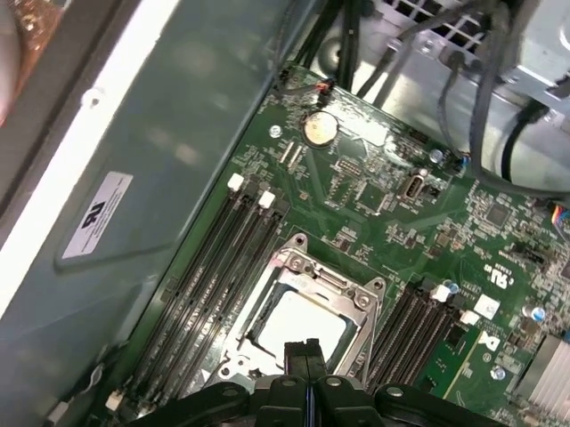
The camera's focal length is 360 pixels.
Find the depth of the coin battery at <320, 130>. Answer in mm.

214 mm

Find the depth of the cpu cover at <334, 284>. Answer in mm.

214 mm

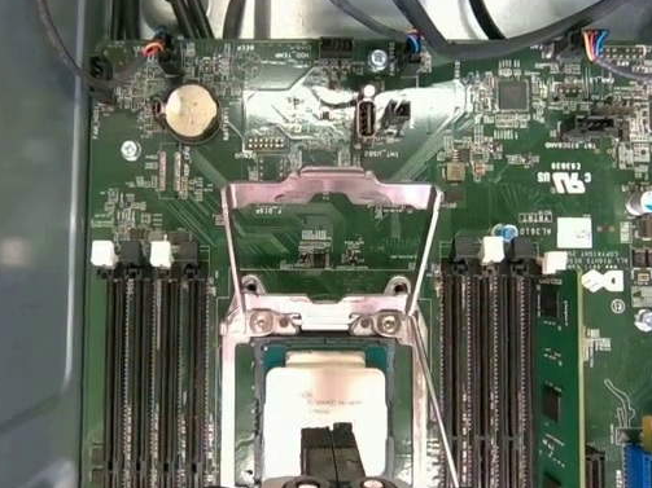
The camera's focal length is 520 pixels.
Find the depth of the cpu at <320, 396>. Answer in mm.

183 mm

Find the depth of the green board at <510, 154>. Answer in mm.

199 mm

